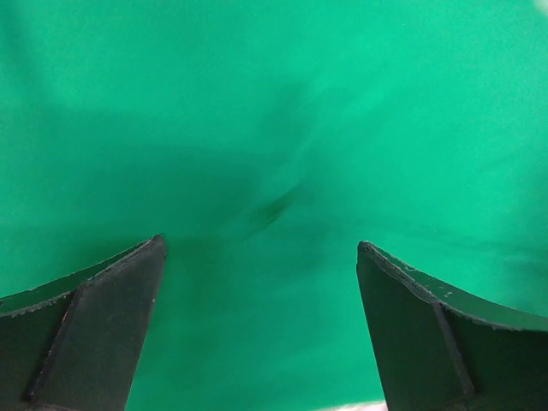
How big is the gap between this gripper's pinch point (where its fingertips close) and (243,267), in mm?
40

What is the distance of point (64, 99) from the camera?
5.41 inches

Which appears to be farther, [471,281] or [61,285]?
[471,281]

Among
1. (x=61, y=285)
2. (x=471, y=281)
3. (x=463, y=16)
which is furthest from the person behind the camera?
(x=471, y=281)

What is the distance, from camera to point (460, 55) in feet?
0.845

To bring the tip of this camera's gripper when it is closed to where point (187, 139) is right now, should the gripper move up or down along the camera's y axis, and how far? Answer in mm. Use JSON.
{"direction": "up", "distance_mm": 51}

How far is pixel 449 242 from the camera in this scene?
0.274m

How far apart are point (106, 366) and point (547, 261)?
43.6 cm

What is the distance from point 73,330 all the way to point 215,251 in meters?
0.096

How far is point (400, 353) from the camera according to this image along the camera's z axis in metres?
0.097

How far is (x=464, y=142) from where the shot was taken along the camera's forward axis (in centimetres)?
27.1

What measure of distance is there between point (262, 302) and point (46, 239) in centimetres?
11.2

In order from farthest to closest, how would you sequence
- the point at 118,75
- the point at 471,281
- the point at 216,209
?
the point at 471,281 > the point at 216,209 > the point at 118,75

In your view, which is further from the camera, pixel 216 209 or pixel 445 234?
pixel 445 234

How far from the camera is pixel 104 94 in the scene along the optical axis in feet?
0.473

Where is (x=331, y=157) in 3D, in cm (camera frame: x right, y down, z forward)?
(3.7, -3.1, 20.8)

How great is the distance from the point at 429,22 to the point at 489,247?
201 mm

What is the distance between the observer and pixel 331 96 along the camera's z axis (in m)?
0.203

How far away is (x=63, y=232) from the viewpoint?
0.461ft

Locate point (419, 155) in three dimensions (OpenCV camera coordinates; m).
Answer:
(0.108, -0.039, 0.247)

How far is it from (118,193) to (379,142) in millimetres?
165

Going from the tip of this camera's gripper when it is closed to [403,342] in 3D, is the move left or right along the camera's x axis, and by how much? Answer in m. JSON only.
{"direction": "right", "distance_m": 0.043}

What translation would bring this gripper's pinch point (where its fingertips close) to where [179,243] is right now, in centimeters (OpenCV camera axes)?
(-4.0, 0.0, 1.7)

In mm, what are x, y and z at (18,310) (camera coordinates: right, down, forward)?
(-54, 22, 71)

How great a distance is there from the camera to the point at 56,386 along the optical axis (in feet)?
0.252

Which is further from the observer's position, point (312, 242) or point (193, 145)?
point (312, 242)

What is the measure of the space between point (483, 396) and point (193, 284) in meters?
0.135
